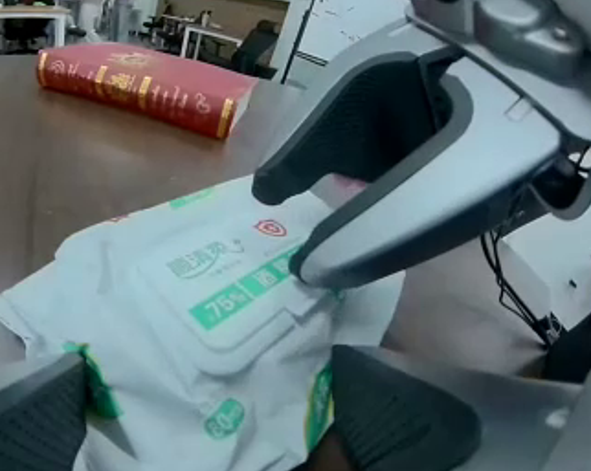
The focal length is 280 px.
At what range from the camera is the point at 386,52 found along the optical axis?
0.383 feet

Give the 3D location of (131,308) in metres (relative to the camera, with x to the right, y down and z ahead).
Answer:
(-0.051, 0.025, 0.077)

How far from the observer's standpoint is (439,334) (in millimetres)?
205

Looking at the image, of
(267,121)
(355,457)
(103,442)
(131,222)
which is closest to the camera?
(103,442)

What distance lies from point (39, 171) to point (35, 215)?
53 millimetres

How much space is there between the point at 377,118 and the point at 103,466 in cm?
18.1

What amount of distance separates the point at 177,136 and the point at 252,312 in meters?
0.242

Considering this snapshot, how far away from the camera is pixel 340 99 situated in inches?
4.93

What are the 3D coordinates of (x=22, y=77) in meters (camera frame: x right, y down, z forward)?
(-0.379, -0.237, 0.237)

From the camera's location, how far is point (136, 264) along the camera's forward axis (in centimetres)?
8.7

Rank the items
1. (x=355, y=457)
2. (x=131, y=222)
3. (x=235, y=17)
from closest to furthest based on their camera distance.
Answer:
(x=355, y=457), (x=131, y=222), (x=235, y=17)

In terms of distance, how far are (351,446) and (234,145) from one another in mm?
290

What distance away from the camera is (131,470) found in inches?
2.20

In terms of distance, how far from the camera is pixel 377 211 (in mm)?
89

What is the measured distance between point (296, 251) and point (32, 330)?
0.357ft

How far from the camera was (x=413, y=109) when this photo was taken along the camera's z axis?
0.135m

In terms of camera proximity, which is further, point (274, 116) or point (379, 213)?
point (274, 116)

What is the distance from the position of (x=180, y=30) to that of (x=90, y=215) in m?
5.066

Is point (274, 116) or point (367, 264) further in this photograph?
point (274, 116)

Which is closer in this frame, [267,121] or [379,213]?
[379,213]

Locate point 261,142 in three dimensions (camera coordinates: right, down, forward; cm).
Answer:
(-3.9, -11.8, 33.8)

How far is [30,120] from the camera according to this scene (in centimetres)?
17.8

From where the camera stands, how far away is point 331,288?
102 mm
